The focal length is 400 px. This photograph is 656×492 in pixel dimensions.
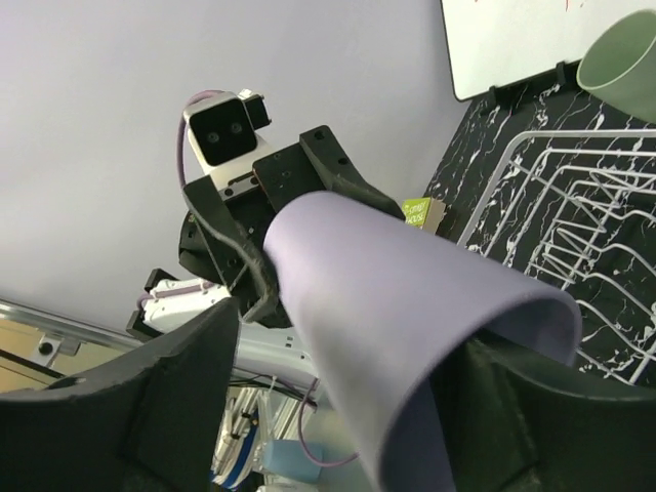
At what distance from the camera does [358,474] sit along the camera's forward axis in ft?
2.210

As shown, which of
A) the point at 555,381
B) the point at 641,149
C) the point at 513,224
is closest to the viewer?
the point at 555,381

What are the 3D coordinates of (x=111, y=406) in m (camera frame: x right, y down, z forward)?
(-0.033, 0.024, 0.060)

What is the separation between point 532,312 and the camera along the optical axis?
12.8 centimetres

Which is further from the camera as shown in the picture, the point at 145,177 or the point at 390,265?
the point at 145,177

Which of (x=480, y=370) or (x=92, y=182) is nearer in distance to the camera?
(x=480, y=370)

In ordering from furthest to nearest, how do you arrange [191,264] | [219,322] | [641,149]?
[641,149]
[191,264]
[219,322]

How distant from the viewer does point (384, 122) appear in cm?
83.1

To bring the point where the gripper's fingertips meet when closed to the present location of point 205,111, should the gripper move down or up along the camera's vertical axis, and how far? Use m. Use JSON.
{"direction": "up", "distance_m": 0.114}

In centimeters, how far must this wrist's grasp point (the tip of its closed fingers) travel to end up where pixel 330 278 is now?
1.0

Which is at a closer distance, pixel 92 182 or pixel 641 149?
pixel 641 149

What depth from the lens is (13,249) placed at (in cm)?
75.6

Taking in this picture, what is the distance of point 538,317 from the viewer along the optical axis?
0.128m

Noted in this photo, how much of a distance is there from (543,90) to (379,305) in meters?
0.643

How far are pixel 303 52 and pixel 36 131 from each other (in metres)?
0.505

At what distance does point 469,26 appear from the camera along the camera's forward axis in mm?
712

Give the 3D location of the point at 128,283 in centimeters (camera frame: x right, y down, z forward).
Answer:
(-41.8, 6.8, 82.0)

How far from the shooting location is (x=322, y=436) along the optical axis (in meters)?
0.841

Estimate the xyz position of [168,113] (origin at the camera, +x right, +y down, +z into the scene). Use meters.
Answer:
(-0.305, -0.256, 0.744)

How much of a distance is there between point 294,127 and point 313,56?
13.7 centimetres

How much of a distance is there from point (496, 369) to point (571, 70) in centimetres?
62.8

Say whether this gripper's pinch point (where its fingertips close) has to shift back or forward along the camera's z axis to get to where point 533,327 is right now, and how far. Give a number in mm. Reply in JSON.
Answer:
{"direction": "back", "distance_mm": 18}

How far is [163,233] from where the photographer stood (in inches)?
31.72

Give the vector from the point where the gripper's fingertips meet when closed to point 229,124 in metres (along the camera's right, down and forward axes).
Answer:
(-0.071, -0.109, 0.135)

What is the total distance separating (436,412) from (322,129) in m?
0.213

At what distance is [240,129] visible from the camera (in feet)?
0.953

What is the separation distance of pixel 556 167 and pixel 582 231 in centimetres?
11.6
